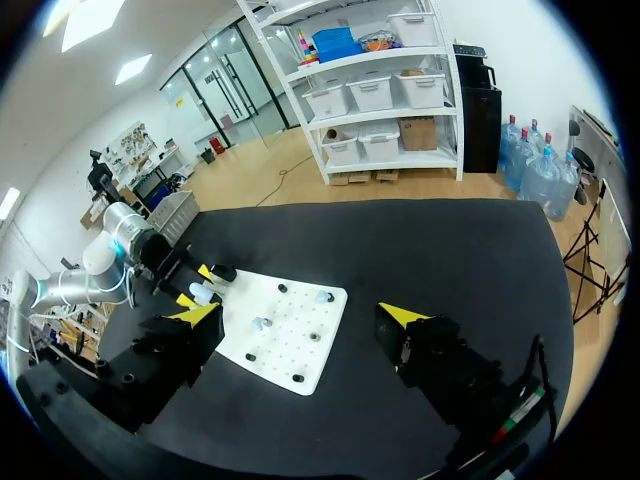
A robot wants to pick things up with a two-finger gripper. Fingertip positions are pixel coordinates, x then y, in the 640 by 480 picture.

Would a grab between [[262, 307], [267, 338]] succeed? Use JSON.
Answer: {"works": true}

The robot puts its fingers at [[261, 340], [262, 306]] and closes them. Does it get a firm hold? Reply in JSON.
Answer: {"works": true}

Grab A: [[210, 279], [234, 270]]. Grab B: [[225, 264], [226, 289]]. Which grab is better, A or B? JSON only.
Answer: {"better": "B", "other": "blocked"}

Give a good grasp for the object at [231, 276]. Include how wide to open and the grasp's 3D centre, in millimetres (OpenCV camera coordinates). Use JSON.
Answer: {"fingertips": [[218, 286], [228, 264]], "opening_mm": 52, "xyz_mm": [-167, 84, 394]}

